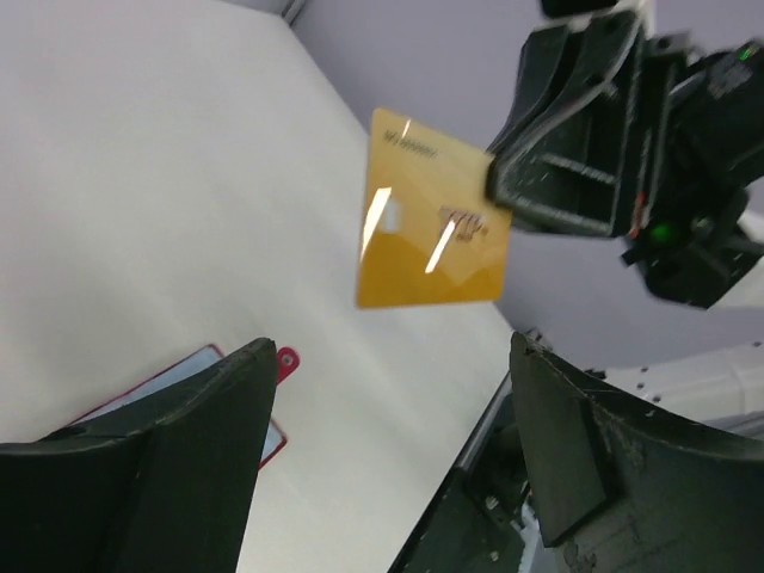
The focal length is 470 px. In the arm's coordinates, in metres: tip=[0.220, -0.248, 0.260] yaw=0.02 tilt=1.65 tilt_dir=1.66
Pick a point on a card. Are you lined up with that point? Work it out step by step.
Card: pixel (433, 235)
Where the gripper would land if lowered vertically: (140, 538)
Offset right in the picture ≈ -0.007 m, after correcting for the viewing angle (in raw pixels, the point is right of the landing spot)
Offset up in the picture ≈ 0.024 m
Picture right, in the arm's axes = (cos(yaw), sin(yaw)) = (cos(0.02), sin(0.02)) = (1.000, 0.020)
Picture up, in the arm's axes = (-sin(yaw), cos(yaw)) = (-0.020, 1.000)
Move = offset right × picture right + offset up × picture up = -0.007 × (1.000, 0.020) + 0.024 × (-0.020, 1.000) = (-0.007, 0.024) m
Target = tip + move = (0.220, -0.248) + (-0.007, 0.024) = (0.213, -0.224) m
Length of the move = √((-0.007)² + 0.024²) = 0.025 m
Lined up (within 0.02 m)? 0.025 ≥ 0.02, so no
